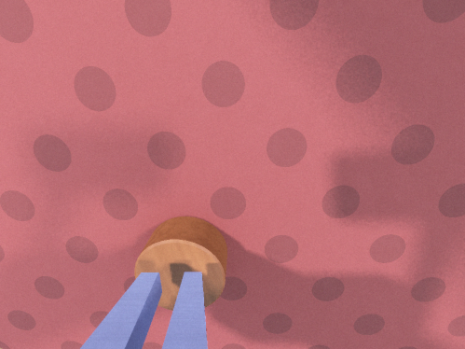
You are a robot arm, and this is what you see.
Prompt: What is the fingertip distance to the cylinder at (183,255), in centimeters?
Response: The gap from the gripper tips to the cylinder at (183,255) is around 1.2 cm.

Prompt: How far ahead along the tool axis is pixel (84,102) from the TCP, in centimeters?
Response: The forward offset of pixel (84,102) from the gripper's fingertips along the tool axis is 3.2 cm.

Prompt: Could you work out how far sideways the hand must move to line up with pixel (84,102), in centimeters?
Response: The lateral shift required before the jaws line up with pixel (84,102) is 4.1 cm to the left.

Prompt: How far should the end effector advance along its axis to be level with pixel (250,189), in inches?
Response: Measured along the approach axis, the fingertips are short of pixel (250,189) by 1.3 in.

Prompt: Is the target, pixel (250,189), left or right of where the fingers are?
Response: Aligning the TCP with pixel (250,189) requires a shift to the right.

